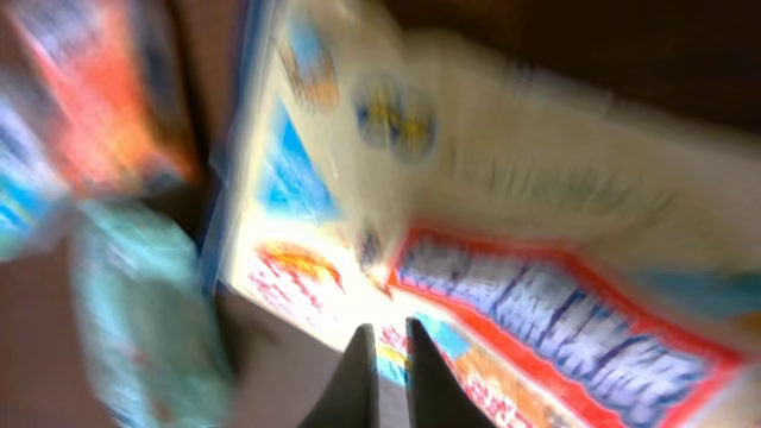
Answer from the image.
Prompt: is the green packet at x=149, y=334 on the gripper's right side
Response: no

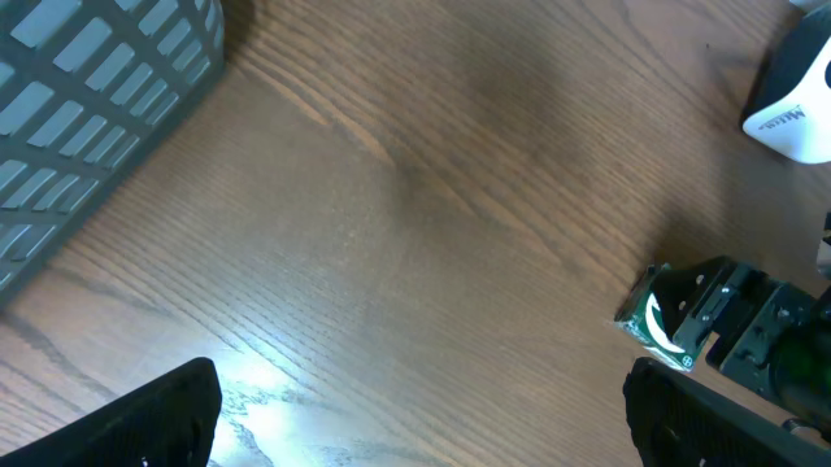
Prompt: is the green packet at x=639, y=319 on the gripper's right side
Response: yes

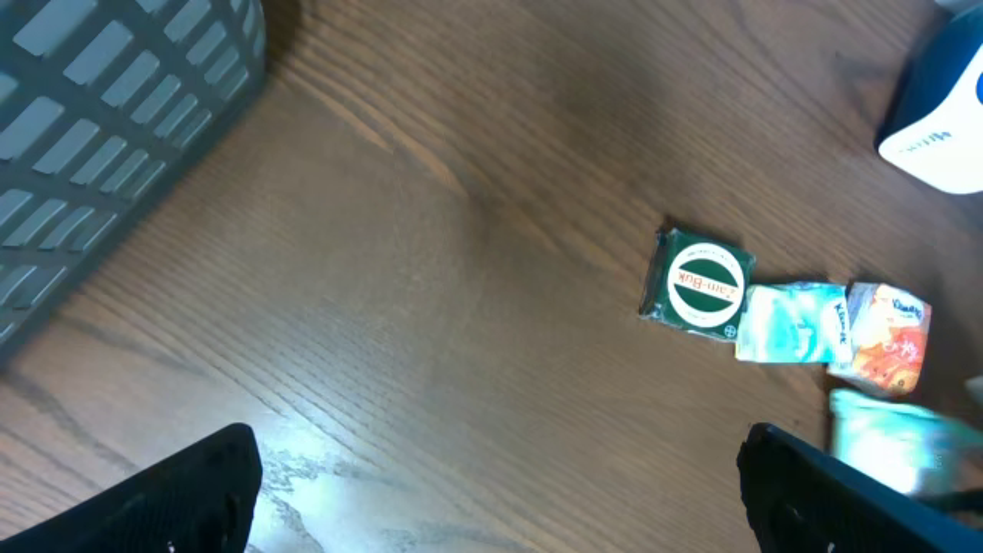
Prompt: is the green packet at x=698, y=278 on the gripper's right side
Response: yes

